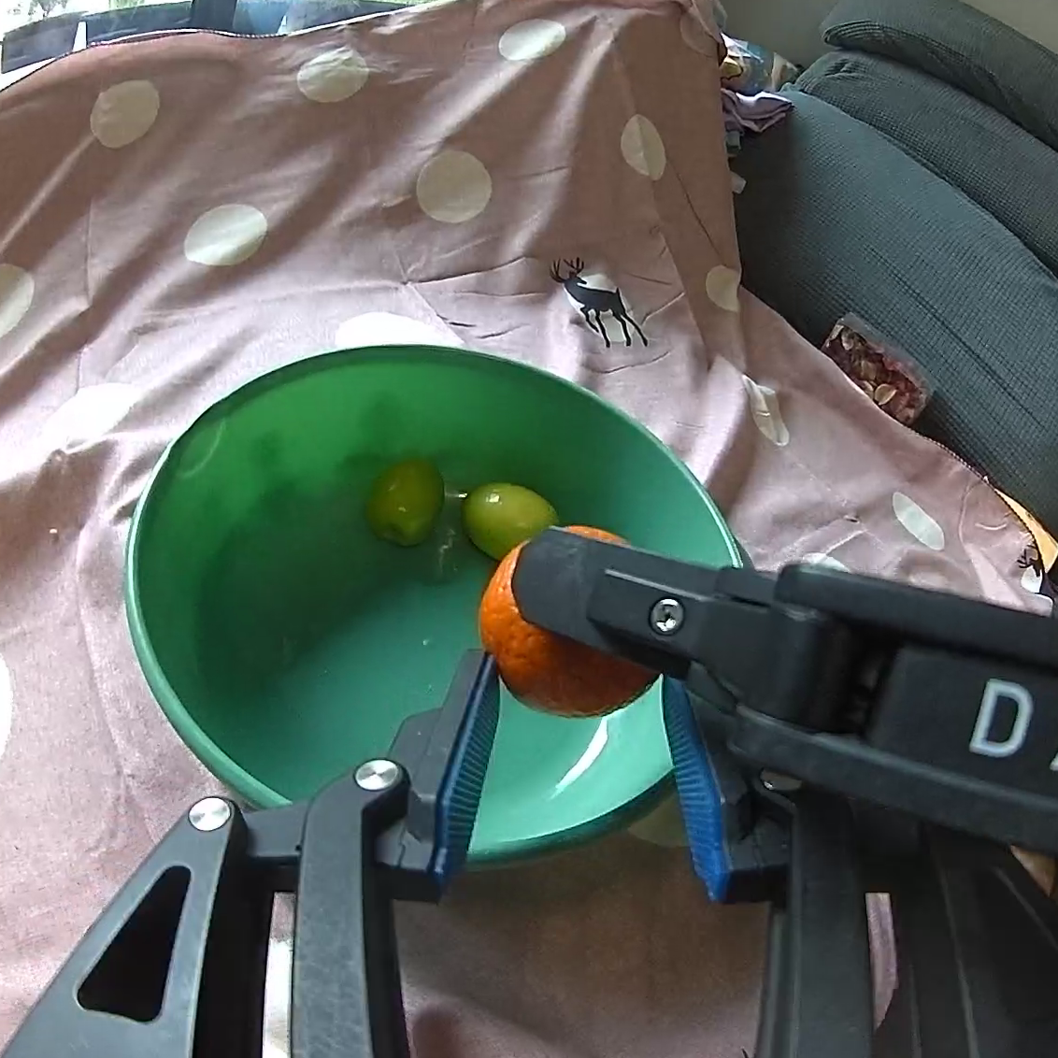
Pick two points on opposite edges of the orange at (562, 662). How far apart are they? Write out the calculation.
True span ≈ 3.6 cm
Endpoints: (486, 589), (612, 710)
Span in pixels = √((612 − 486)² + (710 − 589)²) = 175 px
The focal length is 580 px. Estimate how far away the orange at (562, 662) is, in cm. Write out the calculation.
Depth = focal length × true span / span in pixels = 580 × 3.6 / 175 = 11.9 cm
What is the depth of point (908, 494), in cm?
50.5
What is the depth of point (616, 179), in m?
0.47
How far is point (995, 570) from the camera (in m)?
0.46
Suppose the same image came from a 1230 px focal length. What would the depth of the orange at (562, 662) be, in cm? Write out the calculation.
Depth = focal length × true span / span in pixels = 1230 × 3.6 / 175 = 25.3 cm
